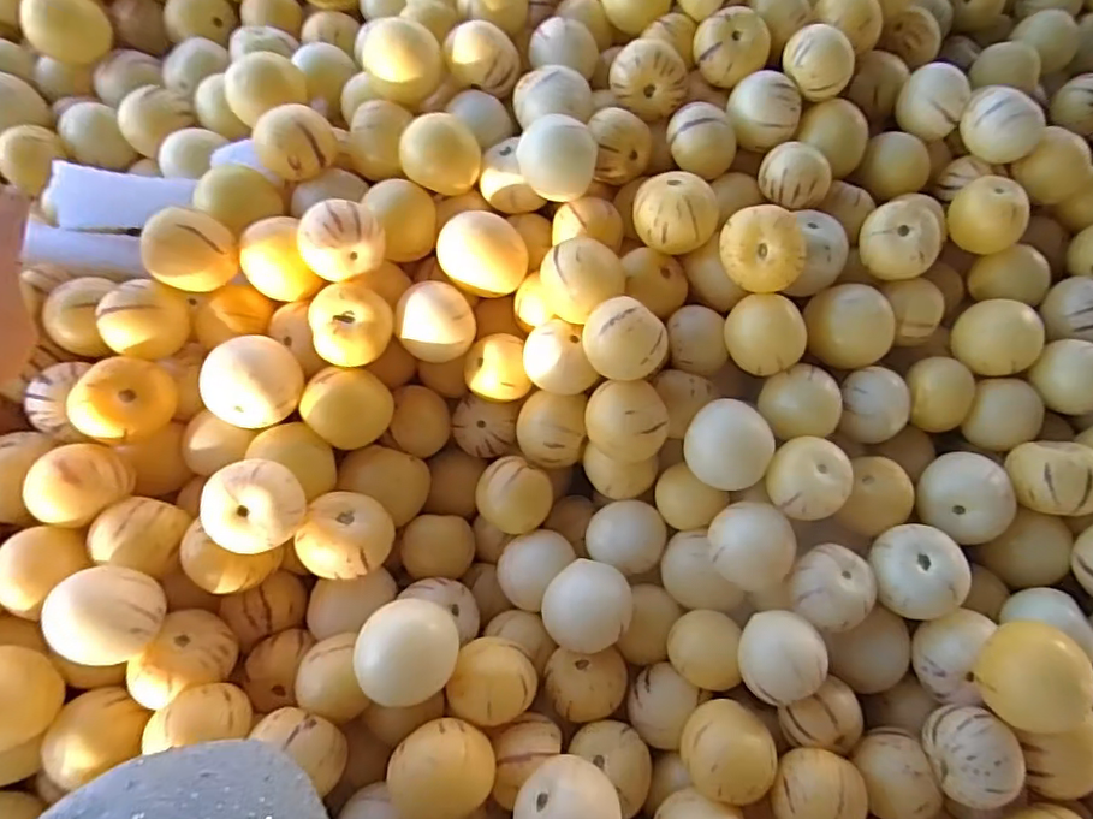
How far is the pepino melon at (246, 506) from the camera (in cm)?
41.1
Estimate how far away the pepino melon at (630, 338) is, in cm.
44.3
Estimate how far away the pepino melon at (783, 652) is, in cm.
40.9
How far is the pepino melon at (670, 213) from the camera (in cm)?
47.7
